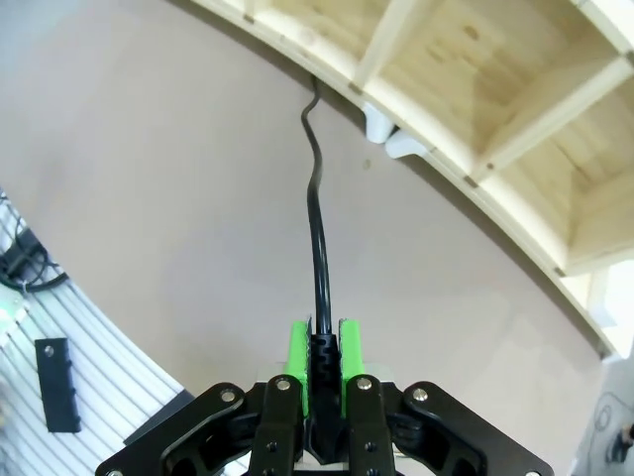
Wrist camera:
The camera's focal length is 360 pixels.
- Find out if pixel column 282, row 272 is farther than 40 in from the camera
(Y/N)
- N
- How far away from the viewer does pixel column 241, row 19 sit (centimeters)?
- 42.8 cm
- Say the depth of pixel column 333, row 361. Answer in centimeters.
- 13.3 cm
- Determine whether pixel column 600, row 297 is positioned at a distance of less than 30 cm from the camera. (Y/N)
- N
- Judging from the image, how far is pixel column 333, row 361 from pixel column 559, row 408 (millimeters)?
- 537 mm
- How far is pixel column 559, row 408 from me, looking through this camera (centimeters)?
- 44.2 cm
